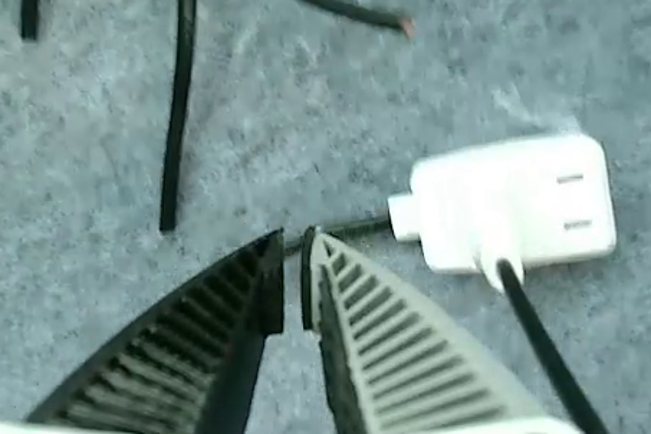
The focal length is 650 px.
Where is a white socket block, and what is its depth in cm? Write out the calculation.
Pixel: (519, 206)
Opposite edges: (396, 236), (609, 194)
Size in pixels = sqrt((609 - 396)**2 + (236 - 194)**2) = 217 px
True size ~ 5.4 cm
Distance = focal length * true size / size in pixels = 650 * 5.4 / 217 = 16.2 cm
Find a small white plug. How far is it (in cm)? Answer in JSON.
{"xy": [404, 214], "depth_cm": 17.6}
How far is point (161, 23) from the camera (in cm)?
18.1
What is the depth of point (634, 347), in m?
0.190
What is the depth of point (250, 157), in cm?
18.6
